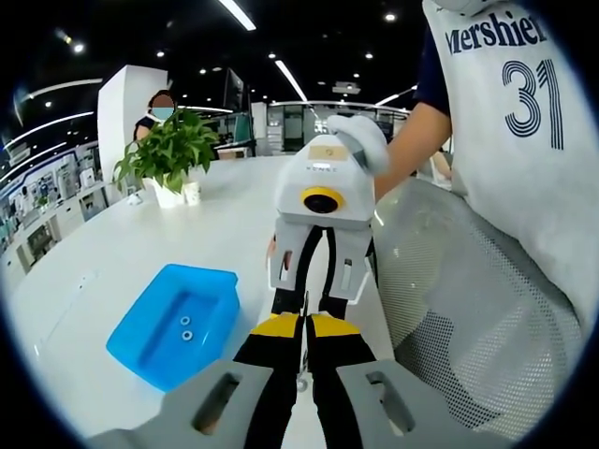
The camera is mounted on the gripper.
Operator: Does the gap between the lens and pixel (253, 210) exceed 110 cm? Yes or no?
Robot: no
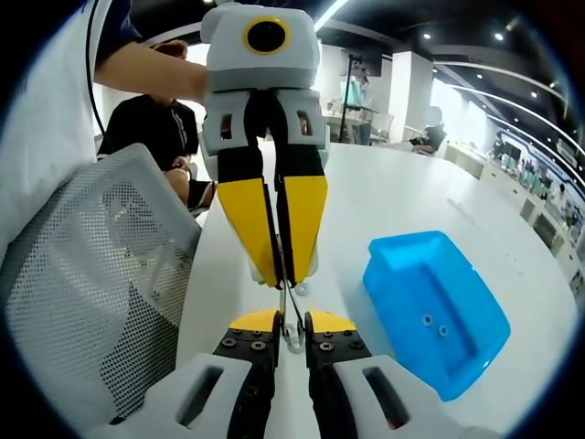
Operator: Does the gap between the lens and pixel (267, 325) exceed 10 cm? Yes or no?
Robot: no
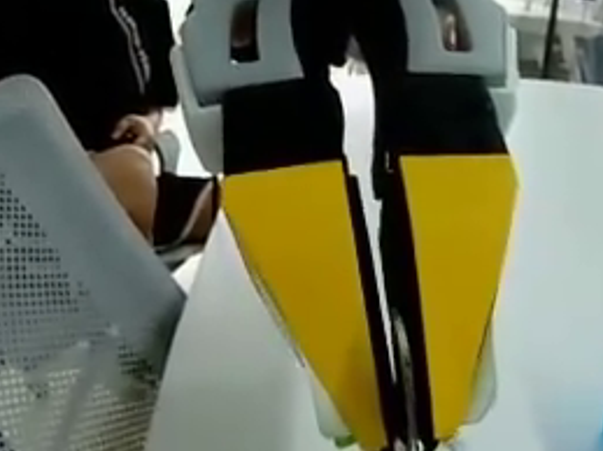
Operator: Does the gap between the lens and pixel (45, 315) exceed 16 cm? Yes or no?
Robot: yes
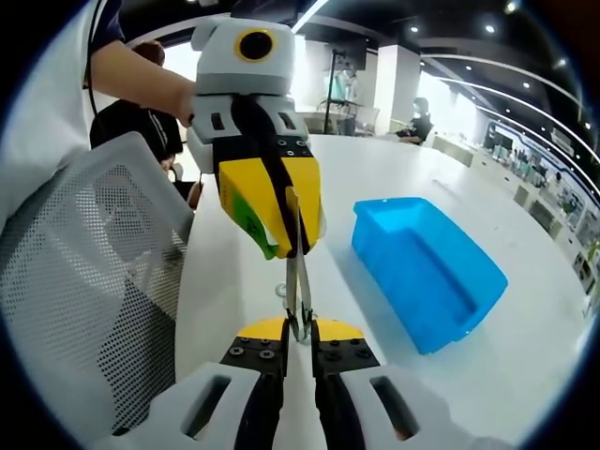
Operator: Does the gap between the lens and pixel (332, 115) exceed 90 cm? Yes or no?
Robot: yes
